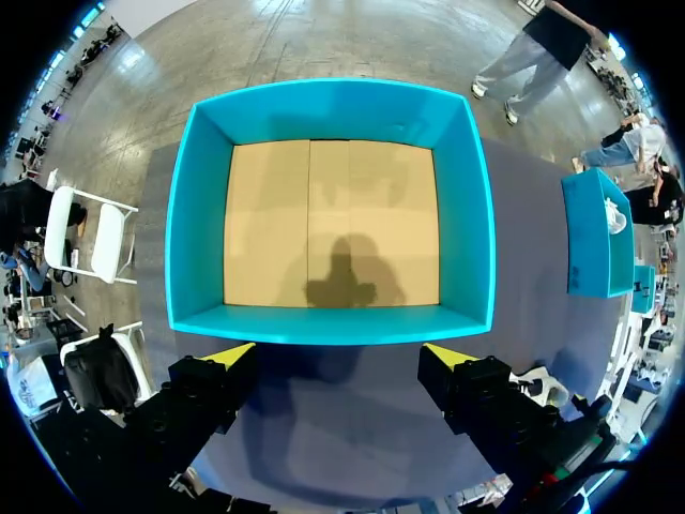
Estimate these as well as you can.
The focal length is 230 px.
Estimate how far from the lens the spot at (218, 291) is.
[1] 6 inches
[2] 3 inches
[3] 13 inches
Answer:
[3]
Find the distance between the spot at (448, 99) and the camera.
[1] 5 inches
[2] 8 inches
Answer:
[2]
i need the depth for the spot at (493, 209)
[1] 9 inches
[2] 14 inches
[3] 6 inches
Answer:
[2]
